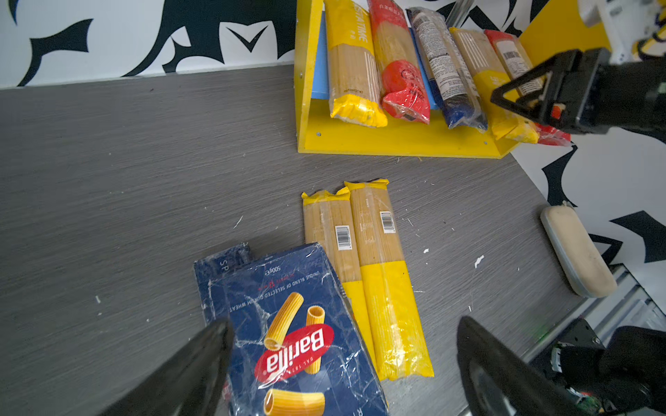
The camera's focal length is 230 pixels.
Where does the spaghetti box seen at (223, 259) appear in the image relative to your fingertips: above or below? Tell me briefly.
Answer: In the image, the spaghetti box seen at (223, 259) is above the fingertips.
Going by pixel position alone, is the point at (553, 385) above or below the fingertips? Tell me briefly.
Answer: In the image, the point at (553, 385) is below the fingertips.
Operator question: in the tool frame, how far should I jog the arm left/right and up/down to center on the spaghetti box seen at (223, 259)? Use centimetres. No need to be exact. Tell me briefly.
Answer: The gripper should go 16 centimeters left and 13 centimeters down.
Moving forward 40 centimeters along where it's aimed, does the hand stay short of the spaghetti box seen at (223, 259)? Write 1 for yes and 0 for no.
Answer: 0
